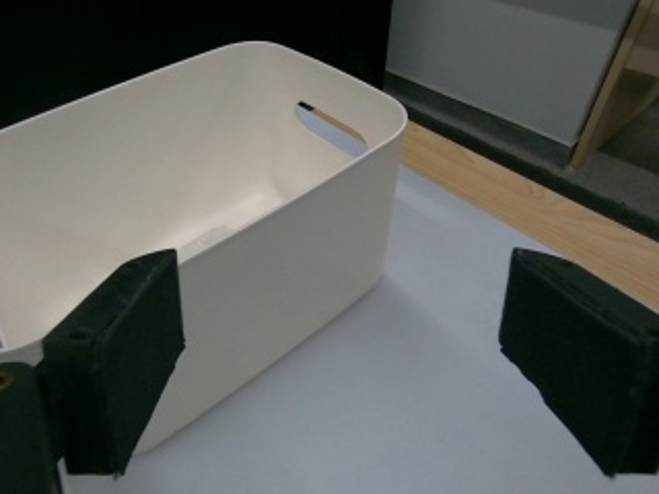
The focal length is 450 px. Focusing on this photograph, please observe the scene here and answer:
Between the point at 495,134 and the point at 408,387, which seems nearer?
the point at 408,387

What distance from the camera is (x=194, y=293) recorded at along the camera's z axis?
20.7cm

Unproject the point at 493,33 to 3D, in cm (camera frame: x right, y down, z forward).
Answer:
(47.9, -62.6, 133.4)

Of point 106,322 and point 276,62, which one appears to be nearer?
point 106,322

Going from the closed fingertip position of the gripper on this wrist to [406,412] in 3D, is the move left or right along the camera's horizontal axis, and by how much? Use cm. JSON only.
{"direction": "right", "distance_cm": 4.7}

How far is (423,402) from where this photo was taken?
29.7cm

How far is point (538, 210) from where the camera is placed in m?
0.445

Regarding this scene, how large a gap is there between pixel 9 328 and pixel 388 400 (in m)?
0.241

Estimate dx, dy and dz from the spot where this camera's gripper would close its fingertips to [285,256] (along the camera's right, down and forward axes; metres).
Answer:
(-0.026, -0.001, 0.129)

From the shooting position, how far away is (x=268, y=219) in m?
0.211

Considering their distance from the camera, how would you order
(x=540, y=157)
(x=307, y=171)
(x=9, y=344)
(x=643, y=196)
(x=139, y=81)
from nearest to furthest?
1. (x=9, y=344)
2. (x=139, y=81)
3. (x=307, y=171)
4. (x=643, y=196)
5. (x=540, y=157)

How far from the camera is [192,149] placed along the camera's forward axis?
1.213 ft

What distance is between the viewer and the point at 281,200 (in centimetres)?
43.4

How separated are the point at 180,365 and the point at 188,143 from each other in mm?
202

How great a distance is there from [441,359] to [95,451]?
0.282 metres

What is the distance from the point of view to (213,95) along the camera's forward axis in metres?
0.355

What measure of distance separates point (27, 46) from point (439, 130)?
1.199m

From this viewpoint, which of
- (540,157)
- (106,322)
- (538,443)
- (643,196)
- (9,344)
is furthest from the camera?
(540,157)

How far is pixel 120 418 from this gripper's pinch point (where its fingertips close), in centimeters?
6.1

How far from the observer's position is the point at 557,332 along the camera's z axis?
0.278 ft

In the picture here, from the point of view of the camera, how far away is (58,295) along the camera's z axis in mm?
343

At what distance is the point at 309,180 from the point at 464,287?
0.515 ft

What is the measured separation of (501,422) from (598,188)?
1.298 m

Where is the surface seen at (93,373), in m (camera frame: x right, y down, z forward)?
(-0.033, 0.018, 0.060)

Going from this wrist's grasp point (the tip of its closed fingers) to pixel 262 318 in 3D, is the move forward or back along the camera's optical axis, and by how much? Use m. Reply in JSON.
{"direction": "forward", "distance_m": 0.150}

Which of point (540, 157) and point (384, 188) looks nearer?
point (384, 188)

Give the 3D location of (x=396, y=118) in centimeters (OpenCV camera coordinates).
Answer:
(4.1, -7.9, 27.8)
